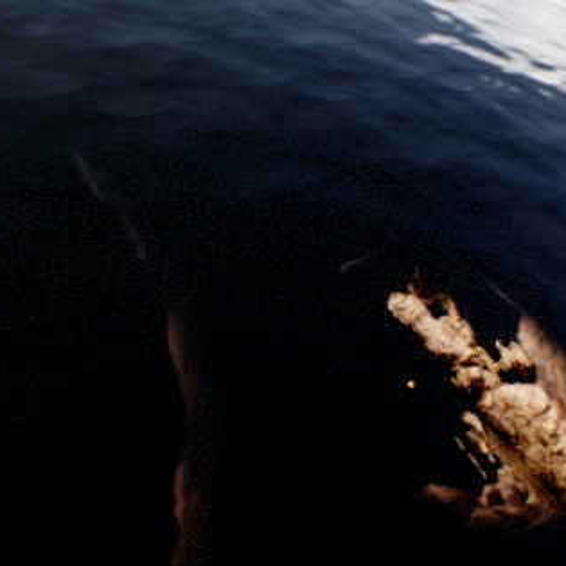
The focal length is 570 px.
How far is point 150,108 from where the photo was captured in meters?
41.7

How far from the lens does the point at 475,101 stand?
62476 mm

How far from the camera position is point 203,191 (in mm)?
37310

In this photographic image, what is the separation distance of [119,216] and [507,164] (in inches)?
1507

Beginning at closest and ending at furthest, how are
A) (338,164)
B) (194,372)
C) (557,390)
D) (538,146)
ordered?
(194,372)
(557,390)
(338,164)
(538,146)

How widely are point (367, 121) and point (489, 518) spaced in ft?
113

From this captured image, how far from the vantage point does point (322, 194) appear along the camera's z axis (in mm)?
41396

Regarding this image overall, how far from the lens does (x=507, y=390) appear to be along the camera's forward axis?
106 feet

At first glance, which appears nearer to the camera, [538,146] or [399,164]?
[399,164]

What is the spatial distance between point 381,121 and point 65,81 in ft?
90.7

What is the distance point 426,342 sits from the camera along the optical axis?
34.6 m

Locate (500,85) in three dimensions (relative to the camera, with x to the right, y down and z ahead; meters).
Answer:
(26.37, -24.22, 68.53)

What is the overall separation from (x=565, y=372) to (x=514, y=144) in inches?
1154

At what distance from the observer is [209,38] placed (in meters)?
52.4

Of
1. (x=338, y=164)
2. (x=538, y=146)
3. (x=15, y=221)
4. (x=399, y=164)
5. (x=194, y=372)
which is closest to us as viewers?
(x=194, y=372)

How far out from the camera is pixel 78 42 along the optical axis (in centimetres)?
4453

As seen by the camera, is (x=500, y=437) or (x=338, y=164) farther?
(x=338, y=164)

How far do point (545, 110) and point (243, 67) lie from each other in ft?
127

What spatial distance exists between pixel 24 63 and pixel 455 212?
34.7 meters

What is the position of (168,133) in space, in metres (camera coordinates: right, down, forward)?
(-8.29, -10.82, 40.27)

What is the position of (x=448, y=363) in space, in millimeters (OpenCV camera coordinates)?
(9579, 4539, 34305)

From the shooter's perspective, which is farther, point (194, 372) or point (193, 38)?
point (193, 38)

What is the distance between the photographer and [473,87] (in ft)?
214
